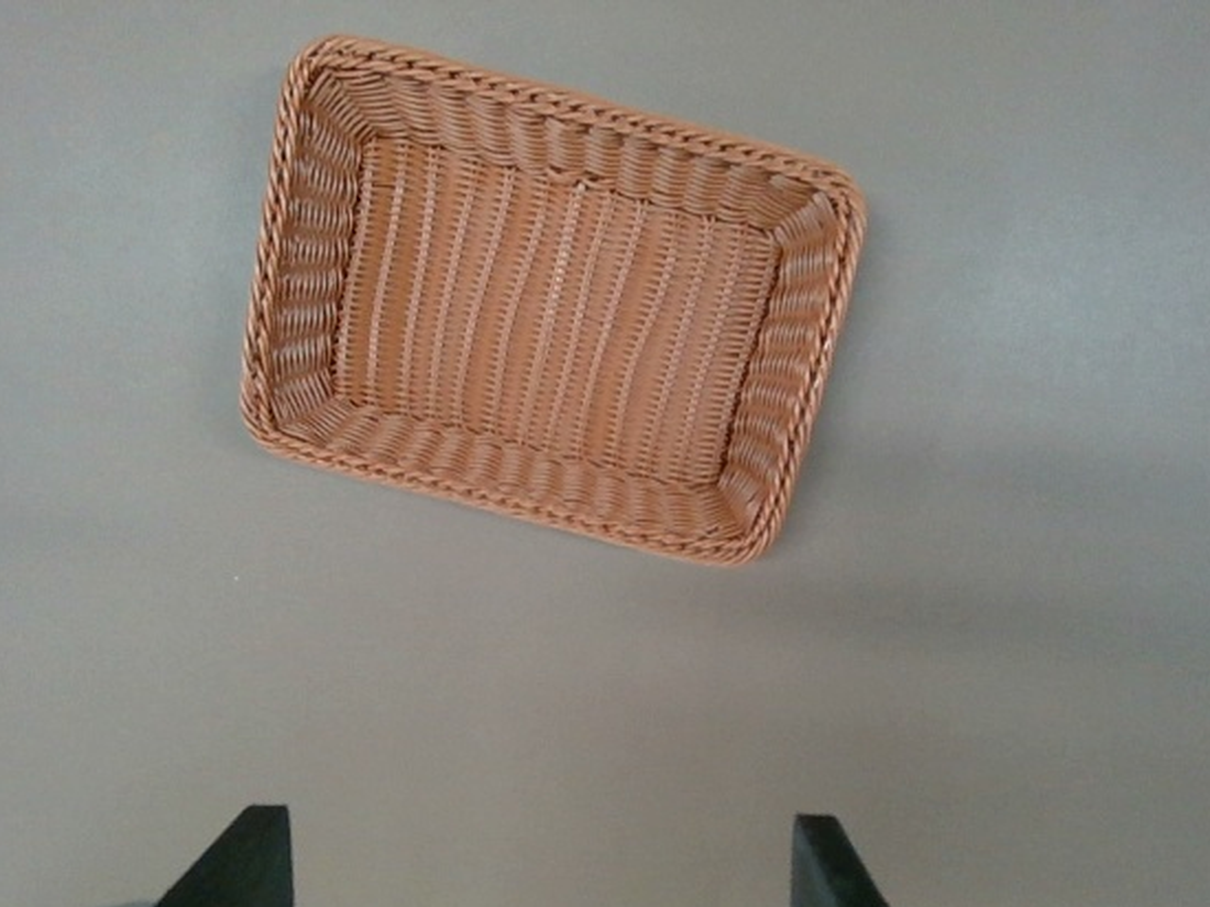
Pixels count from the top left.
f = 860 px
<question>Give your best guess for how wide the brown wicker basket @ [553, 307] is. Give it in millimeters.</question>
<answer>341 millimeters</answer>
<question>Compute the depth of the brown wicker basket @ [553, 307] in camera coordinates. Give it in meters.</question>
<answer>0.561 meters</answer>
